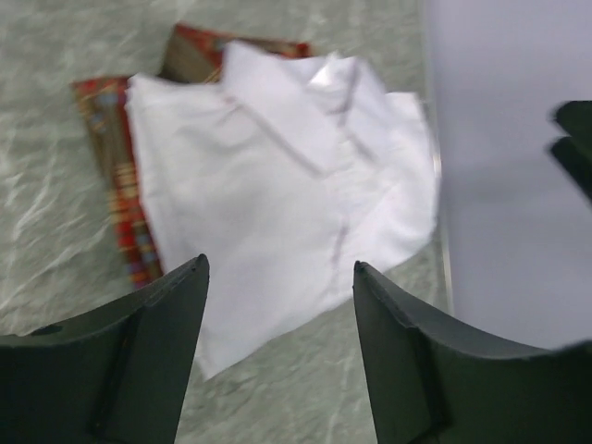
[request] I need to line up with the cloth near (191, 60). How far sideways in centimetres? Count right as positive.
[reply] -7.1
[request] How deep is the white shirt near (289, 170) relative to the fingertips, in the gripper's pointing direction in centimetres?
[reply] 12.7
